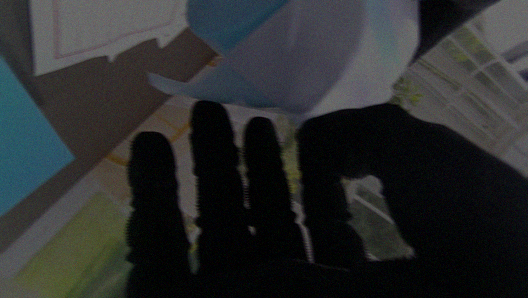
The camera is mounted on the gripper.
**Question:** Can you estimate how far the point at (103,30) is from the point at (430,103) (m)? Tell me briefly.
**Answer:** Around 0.917m.

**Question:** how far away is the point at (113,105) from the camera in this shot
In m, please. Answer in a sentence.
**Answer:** The depth is 0.315m.

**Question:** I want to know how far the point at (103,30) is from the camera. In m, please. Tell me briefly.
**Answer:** 0.211m from the camera.

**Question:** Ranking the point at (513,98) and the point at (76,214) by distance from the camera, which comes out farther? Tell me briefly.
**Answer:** Farther: the point at (513,98)

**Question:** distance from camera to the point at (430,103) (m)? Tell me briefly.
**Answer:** Somewhere near 0.780m.

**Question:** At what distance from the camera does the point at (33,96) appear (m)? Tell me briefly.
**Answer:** 0.196m or so.

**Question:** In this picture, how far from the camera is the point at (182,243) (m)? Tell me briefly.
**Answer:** Looks like 0.089m.

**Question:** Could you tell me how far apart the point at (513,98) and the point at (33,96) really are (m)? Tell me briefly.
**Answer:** About 1.592m, straight-line.

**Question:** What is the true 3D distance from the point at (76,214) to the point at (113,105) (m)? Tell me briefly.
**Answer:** Close to 0.194m.

